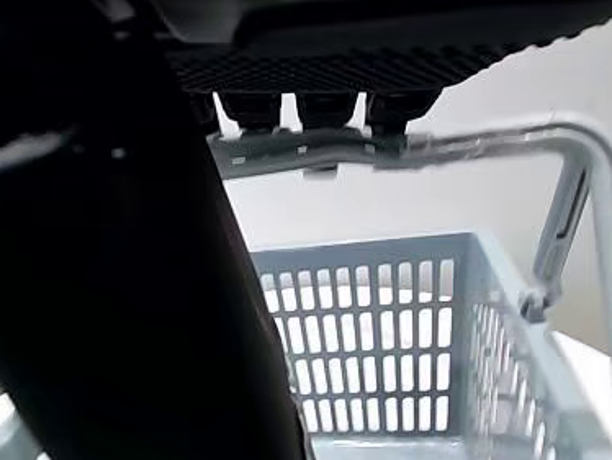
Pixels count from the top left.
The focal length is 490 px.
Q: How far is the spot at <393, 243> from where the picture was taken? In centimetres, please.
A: 33.3cm.
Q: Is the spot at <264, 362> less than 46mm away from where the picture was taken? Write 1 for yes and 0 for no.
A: 0
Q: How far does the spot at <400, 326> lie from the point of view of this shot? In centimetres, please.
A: 37.2cm.
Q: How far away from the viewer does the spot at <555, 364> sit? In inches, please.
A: 8.5in.
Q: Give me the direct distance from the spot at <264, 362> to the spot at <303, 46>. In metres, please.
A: 0.044m.
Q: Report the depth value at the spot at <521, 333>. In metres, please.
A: 0.243m.
